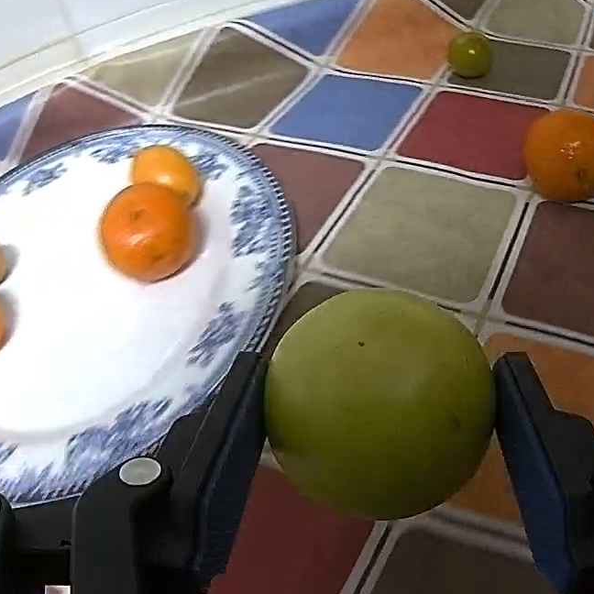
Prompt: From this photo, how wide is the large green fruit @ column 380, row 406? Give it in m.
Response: 0.046 m

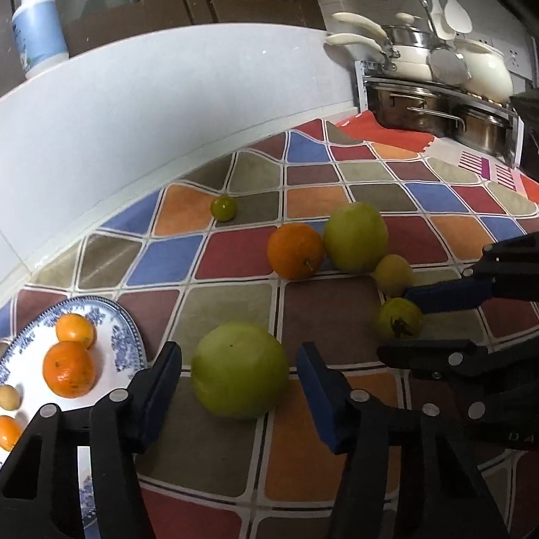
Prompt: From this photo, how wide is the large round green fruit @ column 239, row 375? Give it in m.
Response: 0.046 m

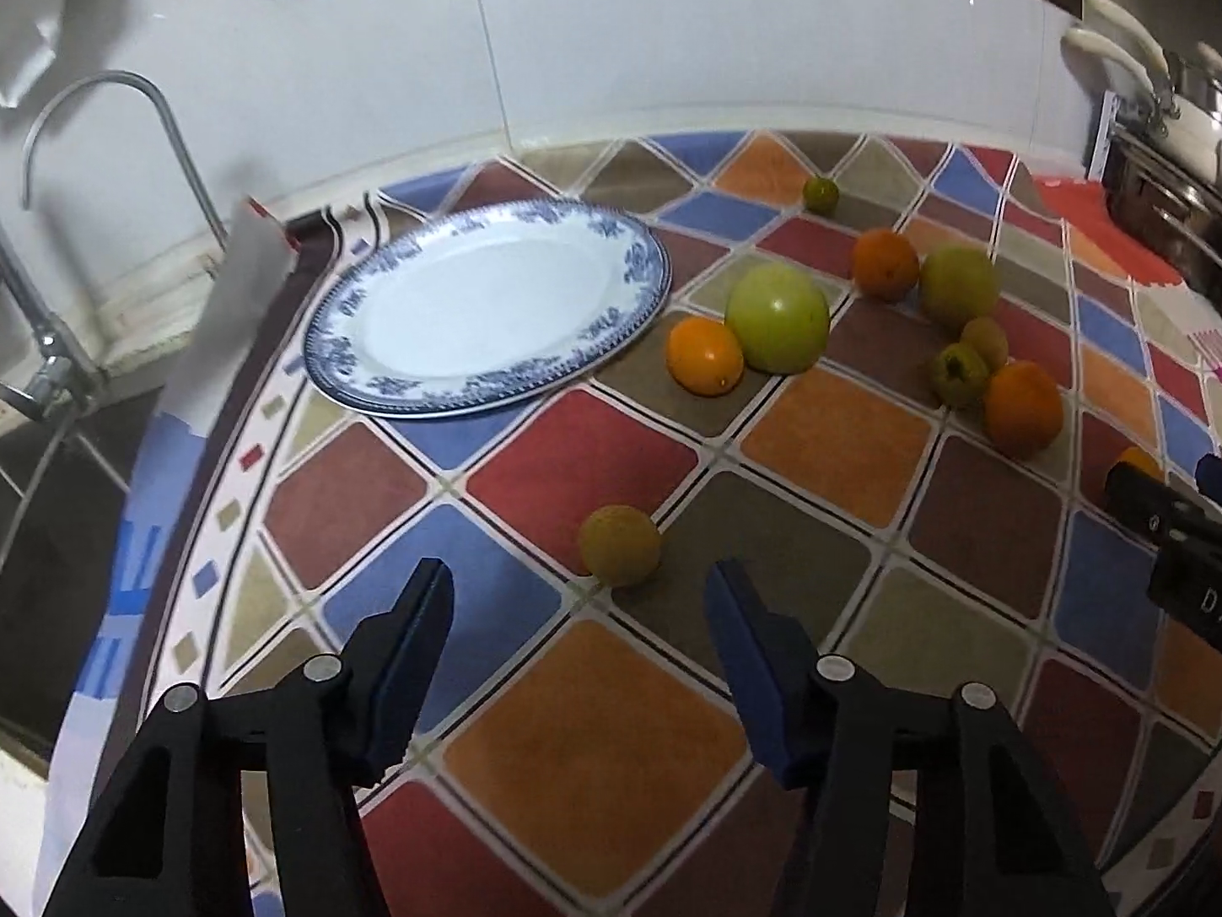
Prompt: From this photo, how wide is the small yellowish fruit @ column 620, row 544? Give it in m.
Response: 0.026 m

